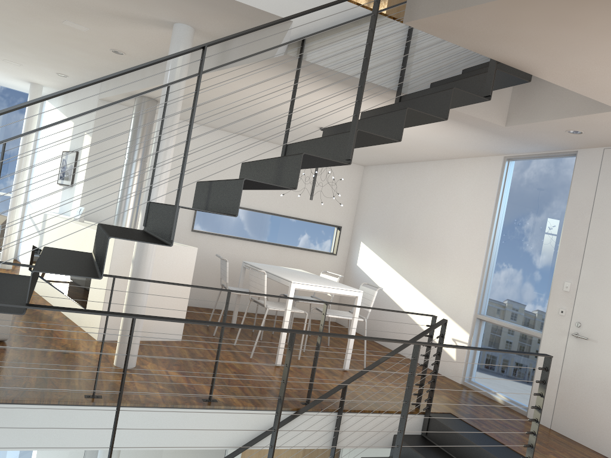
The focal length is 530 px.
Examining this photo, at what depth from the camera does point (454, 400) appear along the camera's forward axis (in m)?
4.39

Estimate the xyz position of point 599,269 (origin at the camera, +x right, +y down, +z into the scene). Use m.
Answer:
(2.17, 0.20, 3.90)

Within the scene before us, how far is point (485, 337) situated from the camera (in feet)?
16.2

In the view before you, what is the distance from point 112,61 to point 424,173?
11.4ft

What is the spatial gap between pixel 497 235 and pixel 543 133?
1264mm

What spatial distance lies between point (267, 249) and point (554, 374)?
3.79m

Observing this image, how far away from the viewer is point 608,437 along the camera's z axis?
3.65 m

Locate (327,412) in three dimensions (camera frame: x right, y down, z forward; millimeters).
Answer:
(147, 1152, 3578)

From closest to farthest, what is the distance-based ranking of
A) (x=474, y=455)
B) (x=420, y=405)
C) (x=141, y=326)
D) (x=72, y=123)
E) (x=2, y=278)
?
(x=2, y=278) < (x=474, y=455) < (x=141, y=326) < (x=420, y=405) < (x=72, y=123)

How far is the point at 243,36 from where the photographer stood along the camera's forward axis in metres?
3.65

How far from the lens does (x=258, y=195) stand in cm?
675

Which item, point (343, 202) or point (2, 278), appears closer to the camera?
point (2, 278)

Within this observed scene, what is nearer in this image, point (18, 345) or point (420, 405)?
point (18, 345)

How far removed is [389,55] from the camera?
3.52 meters

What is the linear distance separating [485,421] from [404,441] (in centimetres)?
70

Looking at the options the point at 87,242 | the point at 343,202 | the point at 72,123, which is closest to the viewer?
the point at 87,242

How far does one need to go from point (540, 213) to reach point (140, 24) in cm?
355

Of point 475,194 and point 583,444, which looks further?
point 475,194

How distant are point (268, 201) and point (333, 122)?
83.7 inches

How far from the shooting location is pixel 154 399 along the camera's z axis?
10.4ft

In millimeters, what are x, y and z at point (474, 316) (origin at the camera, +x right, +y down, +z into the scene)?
(1600, 702, 5005)

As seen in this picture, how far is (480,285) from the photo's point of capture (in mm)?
5001

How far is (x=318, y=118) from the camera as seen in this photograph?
4839mm
